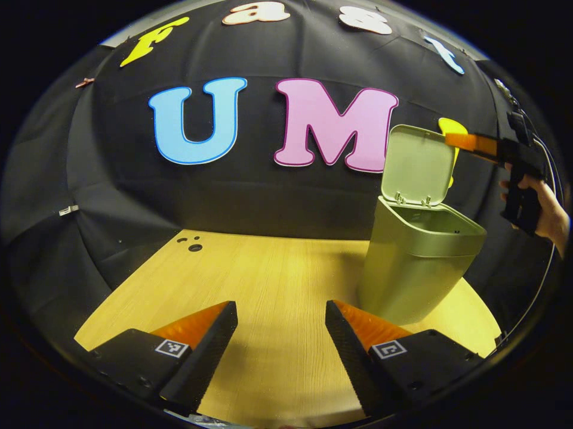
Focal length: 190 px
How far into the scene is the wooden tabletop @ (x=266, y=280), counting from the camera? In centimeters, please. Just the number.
49
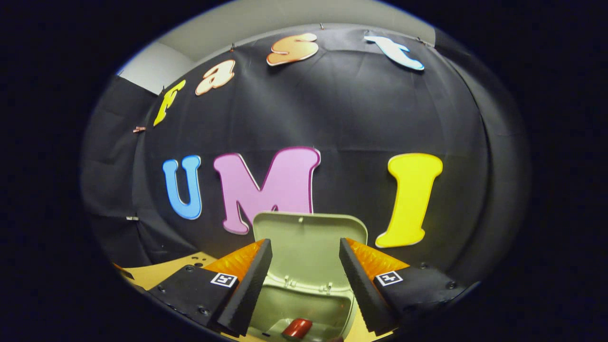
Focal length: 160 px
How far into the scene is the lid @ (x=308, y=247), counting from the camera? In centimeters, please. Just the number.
22
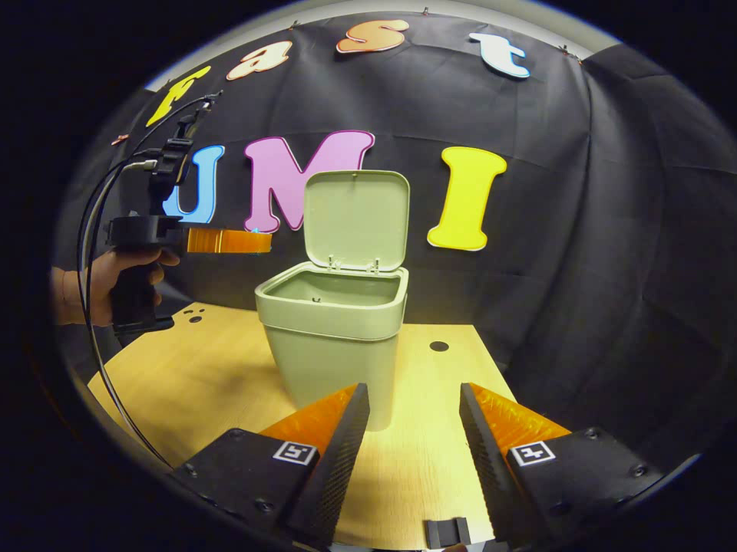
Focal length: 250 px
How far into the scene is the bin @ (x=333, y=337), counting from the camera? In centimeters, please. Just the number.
29
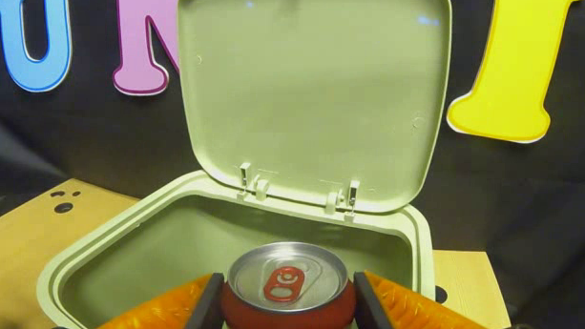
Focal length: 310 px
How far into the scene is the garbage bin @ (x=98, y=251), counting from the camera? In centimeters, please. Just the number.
17
